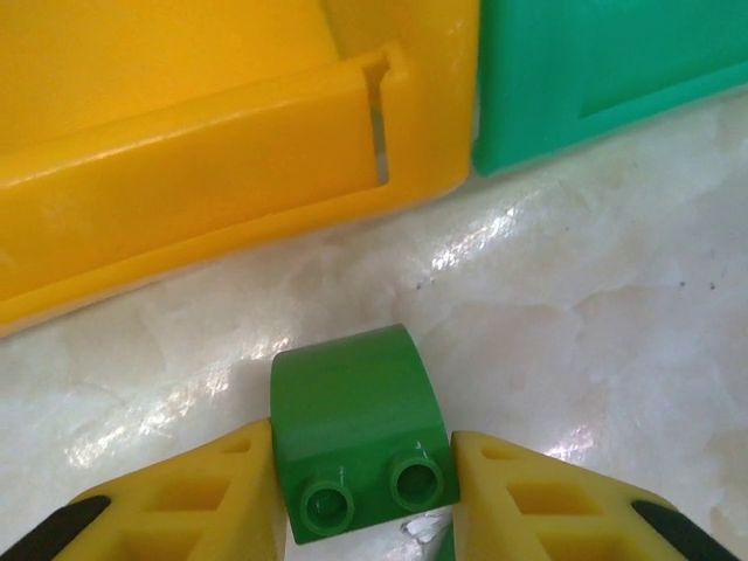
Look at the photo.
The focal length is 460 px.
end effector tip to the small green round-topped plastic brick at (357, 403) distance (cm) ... 1.4
